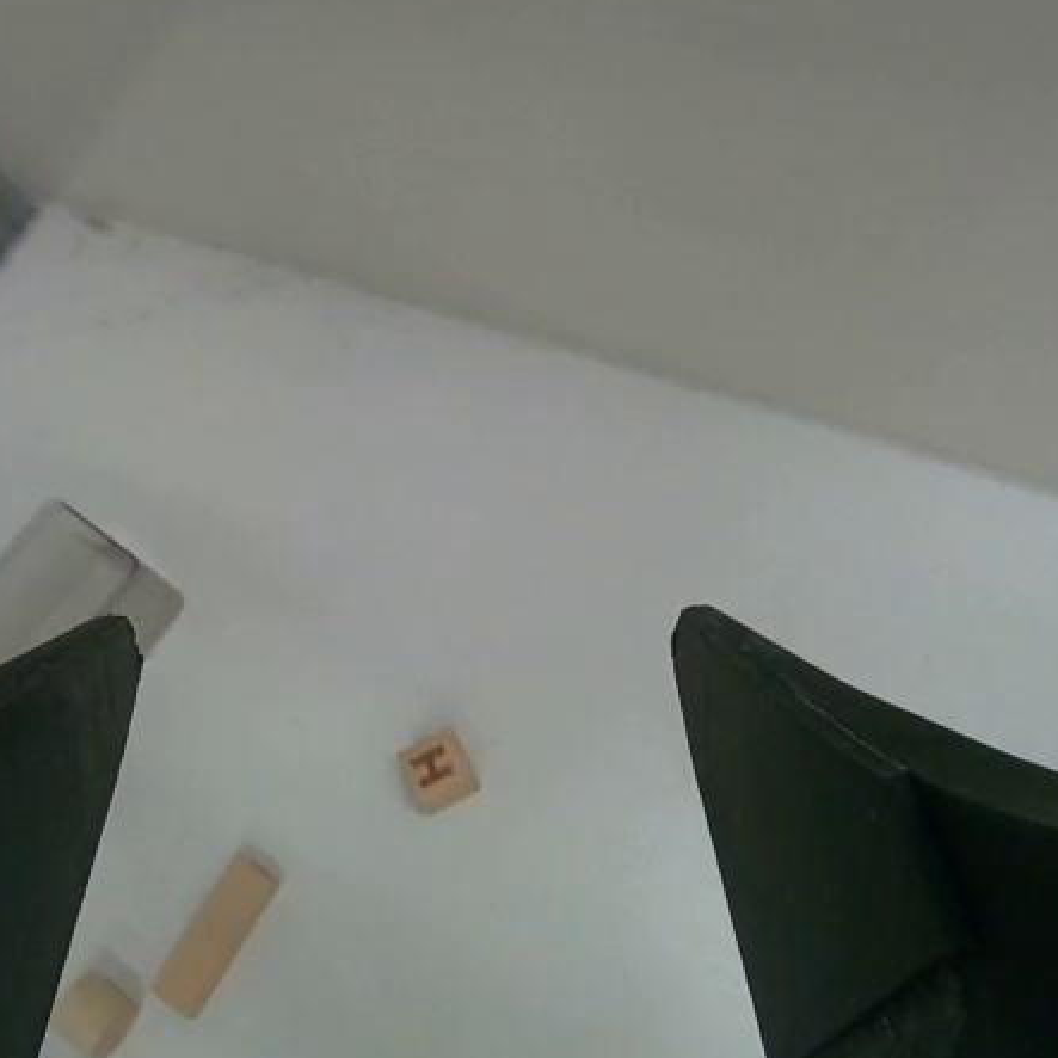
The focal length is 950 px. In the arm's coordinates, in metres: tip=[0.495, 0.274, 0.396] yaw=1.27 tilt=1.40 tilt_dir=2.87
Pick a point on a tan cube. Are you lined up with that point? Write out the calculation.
Tan cube: pixel (435, 765)
Going straight down, the gripper lands at: (565, 914)
Gap right in the image ≈ -0.056 m
Gap up in the image ≈ 0.066 m
Image right, in the arm's axes = (cos(yaw), sin(yaw)) = (cos(1.27), sin(1.27)) = (0.296, 0.955)
Image up, in the arm's axes = (-sin(yaw), cos(yaw)) = (-0.955, 0.296)
Move = gap right * image right + gap up * image up = -0.056 * (0.296, 0.955) + 0.066 * (-0.955, 0.296) = (-0.080, -0.034) m
Goal = tip + move = (0.495, 0.274) + (-0.080, -0.034) = (0.415, 0.240) m
Length of the move = sqrt((-0.080)^2 + (-0.034)^2) = 0.087 m
Lined up (within 0.02 m)? 0.087 >= 0.02, so no
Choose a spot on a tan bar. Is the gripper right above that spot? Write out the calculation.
Tan bar: pixel (218, 932)
Going straight down, the gripper lands at: (565, 914)
Gap right in the image ≈ -0.172 m
Gap up in the image ≈ -0.004 m
Image right, in the arm's axes = (cos(yaw), sin(yaw)) = (cos(1.27), sin(1.27)) = (0.296, 0.955)
Image up, in the arm's axes = (-sin(yaw), cos(yaw)) = (-0.955, 0.296)
Move = gap right * image right + gap up * image up = -0.172 * (0.296, 0.955) + (-0.004) * (-0.955, 0.296) = (-0.047, -0.165) m
Goal = tip + move = (0.495, 0.274) + (-0.047, -0.165) = (0.448, 0.109) m
Length of the move = sqrt((-0.047)^2 + (-0.165)^2) = 0.172 m
Lined up (within 0.02 m)? 0.172 >= 0.02, so no
